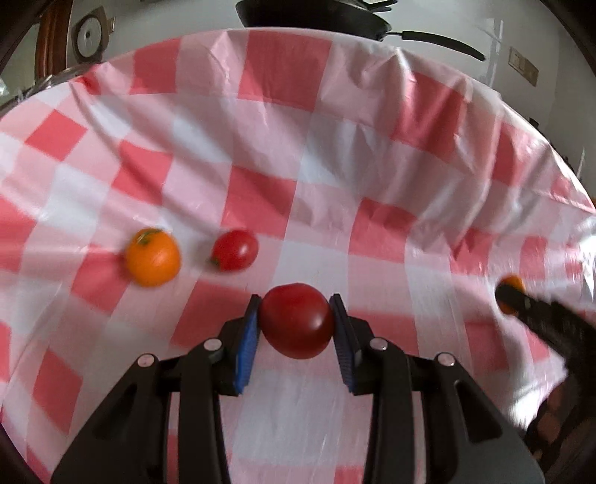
Input: what is distance of the spot at pixel (115, 257) to the camera
No need to be exact.
Output: 0.15 metres.
Input: what is distance of the spot at pixel (487, 165) to the camera
No need to be exact.
Output: 0.12 metres.
Input: what is distance of the spot at pixel (118, 362) to the camera
No need to be exact.
Output: 0.10 metres.
Input: what is distance of the spot at pixel (215, 227) to the camera
No need to be exact.
Output: 0.19 metres.
Input: what is distance of the spot at pixel (308, 378) to the camera
No need to be exact.
Output: 0.12 metres.
